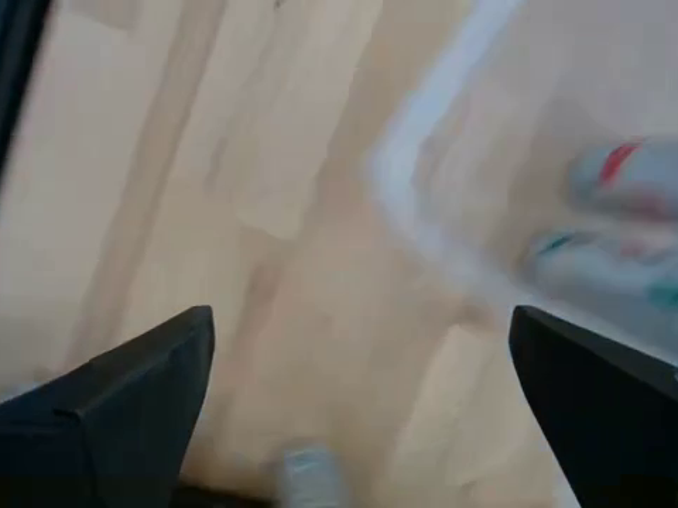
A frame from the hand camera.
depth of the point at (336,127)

About 31.8 cm

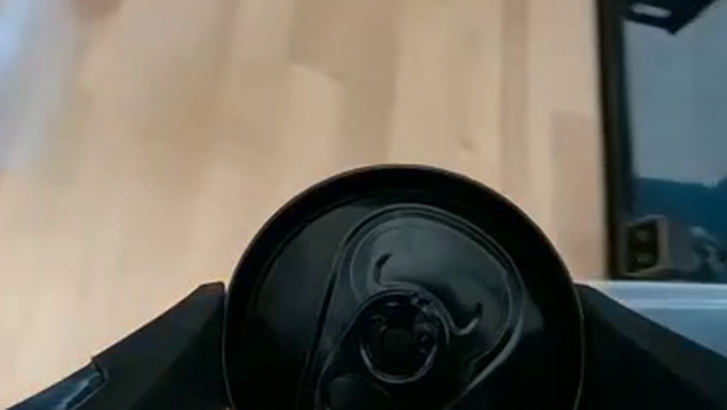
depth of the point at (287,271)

About 10.1 cm

